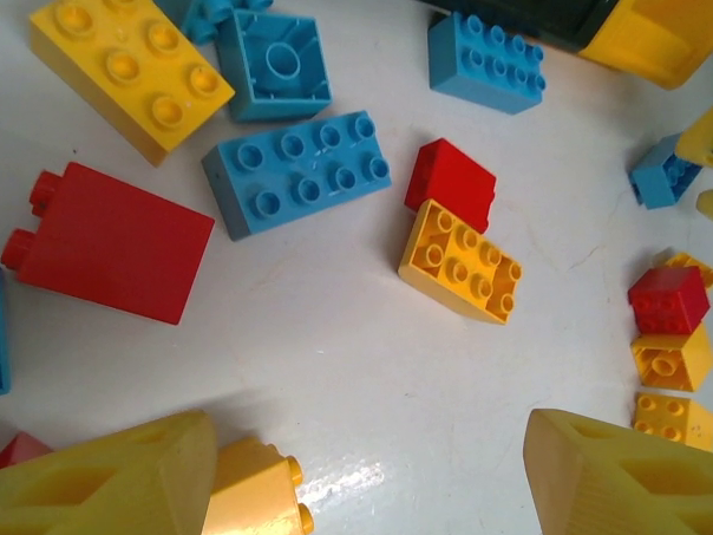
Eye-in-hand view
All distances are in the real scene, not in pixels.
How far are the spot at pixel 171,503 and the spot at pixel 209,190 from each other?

11.1 cm

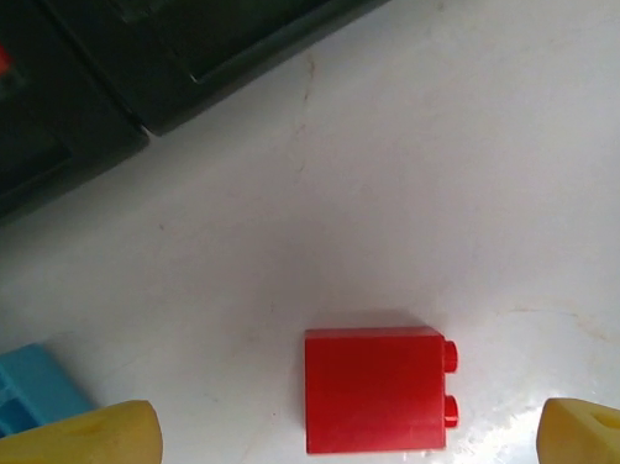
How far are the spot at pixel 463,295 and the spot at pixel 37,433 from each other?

11.2 cm

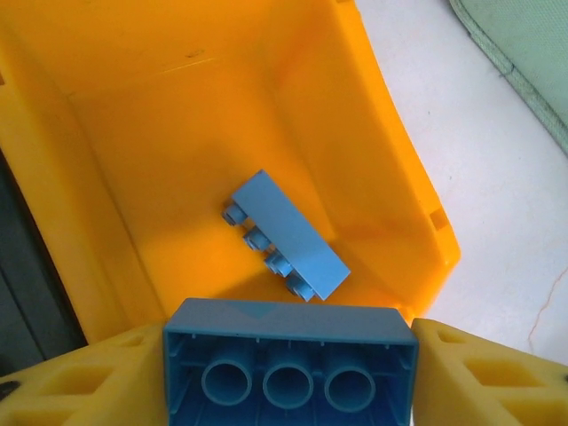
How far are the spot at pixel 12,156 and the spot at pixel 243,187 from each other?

8.2 cm

